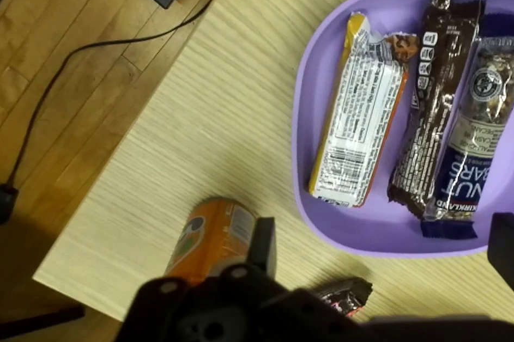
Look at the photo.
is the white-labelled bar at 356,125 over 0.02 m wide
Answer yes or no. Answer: yes
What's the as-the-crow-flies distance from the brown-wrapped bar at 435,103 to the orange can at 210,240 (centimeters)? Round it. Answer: Somewhere around 16 cm.
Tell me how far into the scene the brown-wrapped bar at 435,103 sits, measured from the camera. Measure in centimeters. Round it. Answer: The brown-wrapped bar at 435,103 sits about 24 cm away.
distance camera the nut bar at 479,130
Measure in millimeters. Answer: The nut bar at 479,130 sits about 259 mm away.
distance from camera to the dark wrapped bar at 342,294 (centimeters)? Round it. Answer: Maybe 32 cm.
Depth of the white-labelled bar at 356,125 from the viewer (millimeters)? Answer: I'd say 251 mm.
